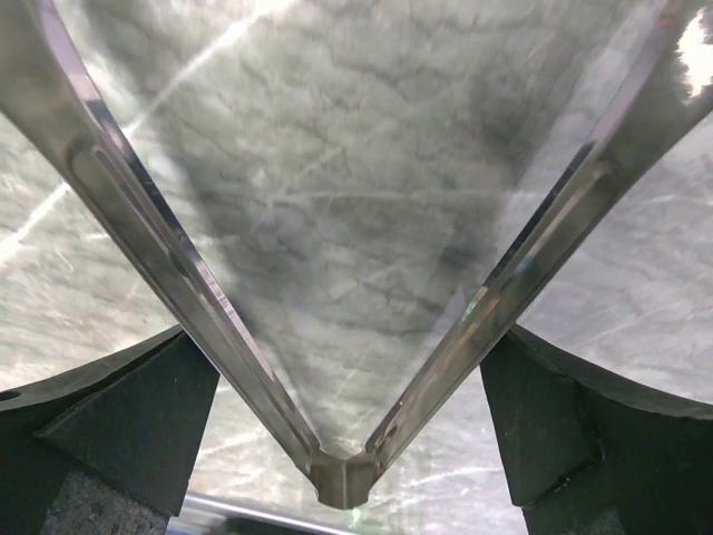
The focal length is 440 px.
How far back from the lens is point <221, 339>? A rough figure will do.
5 inches

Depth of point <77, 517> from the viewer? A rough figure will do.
3 inches

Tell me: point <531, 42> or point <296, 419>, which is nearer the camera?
Point <531, 42>

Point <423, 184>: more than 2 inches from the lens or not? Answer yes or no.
Yes

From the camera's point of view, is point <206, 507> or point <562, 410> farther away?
Point <206, 507>

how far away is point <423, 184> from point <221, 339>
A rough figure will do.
3 inches

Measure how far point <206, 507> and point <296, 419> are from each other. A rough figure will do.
6 inches

